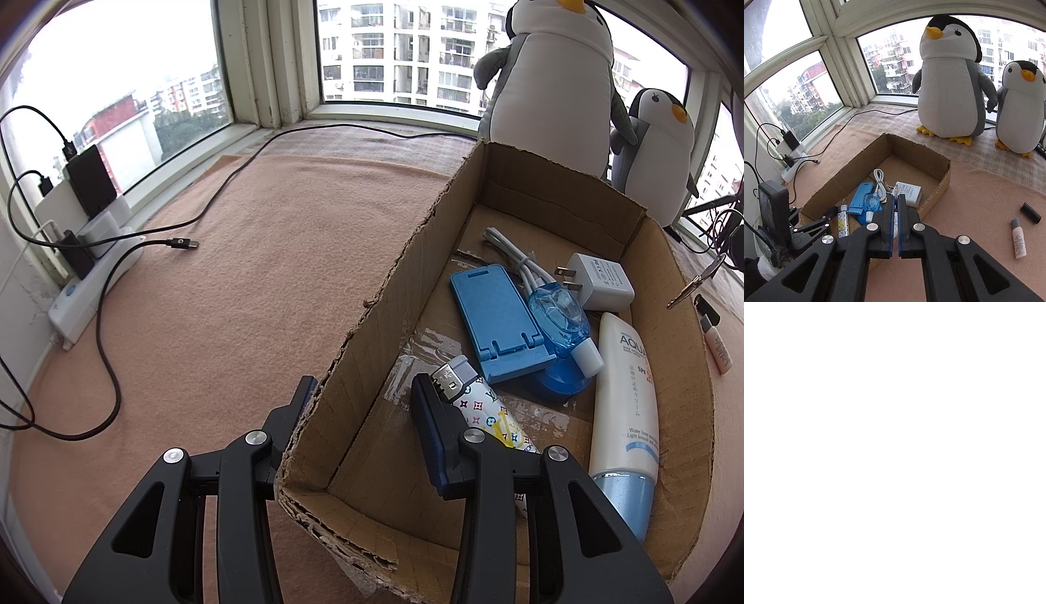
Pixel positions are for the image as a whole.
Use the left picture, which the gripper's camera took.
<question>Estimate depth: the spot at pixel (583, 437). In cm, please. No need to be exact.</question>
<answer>It's roughly 10 cm from the lens.</answer>
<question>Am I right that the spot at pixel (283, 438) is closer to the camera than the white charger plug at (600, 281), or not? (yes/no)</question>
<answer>Yes.</answer>
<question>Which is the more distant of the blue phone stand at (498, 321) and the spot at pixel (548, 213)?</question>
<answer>The spot at pixel (548, 213) is farther.</answer>
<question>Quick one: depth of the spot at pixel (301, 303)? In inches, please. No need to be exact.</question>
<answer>It's roughly 7 in from the lens.</answer>
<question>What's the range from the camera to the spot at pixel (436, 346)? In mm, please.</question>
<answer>Roughly 145 mm.</answer>
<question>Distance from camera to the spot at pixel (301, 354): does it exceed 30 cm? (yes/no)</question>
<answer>No.</answer>
